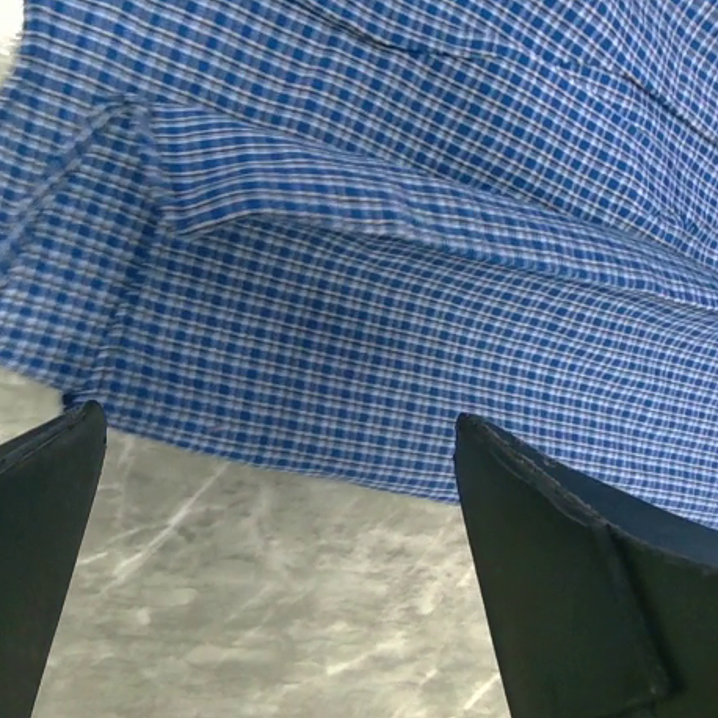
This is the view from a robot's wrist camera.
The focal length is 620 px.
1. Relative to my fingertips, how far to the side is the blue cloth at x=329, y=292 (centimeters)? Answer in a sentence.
In the left-right direction, the blue cloth at x=329, y=292 is displaced from the claw by 1.5 cm right.
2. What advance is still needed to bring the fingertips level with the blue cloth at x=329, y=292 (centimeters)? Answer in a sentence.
The along-axis distance from the fingertips to the blue cloth at x=329, y=292 works out to 7.5 cm.
